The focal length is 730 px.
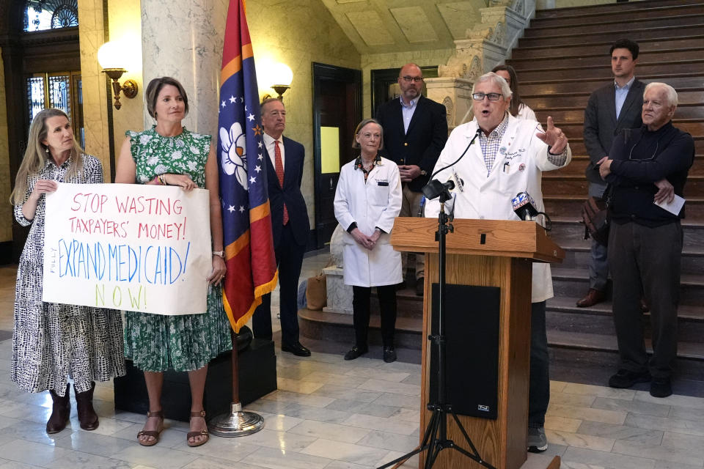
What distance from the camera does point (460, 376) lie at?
289 centimetres

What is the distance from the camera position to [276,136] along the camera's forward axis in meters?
5.00

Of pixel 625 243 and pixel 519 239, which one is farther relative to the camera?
pixel 625 243

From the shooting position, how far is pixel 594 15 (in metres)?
9.28

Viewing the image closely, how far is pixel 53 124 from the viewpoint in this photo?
3.67m

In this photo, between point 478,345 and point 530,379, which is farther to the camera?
point 530,379

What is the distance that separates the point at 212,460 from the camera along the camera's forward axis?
135 inches

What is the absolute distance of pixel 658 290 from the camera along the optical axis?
4227 millimetres

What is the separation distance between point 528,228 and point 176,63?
2.31 metres

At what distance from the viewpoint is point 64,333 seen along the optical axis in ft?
12.3

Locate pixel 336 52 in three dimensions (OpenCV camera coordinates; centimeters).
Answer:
(-23, -265, 1054)

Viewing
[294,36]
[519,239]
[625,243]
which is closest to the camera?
[519,239]

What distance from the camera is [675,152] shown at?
4121 millimetres

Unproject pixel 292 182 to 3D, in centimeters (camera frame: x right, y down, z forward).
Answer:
(-42, -36, 504)

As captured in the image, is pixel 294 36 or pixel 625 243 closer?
pixel 625 243

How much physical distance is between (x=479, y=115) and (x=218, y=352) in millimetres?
1753

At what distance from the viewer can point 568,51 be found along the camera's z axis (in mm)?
8594

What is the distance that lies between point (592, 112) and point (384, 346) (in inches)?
88.2

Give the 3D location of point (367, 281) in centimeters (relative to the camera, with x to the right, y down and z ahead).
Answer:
(11, 32, 498)

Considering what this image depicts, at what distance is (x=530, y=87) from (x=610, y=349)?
4.25 metres

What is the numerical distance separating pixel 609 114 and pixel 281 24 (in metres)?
5.38

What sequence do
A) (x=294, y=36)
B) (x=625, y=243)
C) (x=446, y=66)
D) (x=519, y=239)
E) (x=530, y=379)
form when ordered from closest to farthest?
(x=519, y=239), (x=530, y=379), (x=625, y=243), (x=446, y=66), (x=294, y=36)

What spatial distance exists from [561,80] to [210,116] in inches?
203
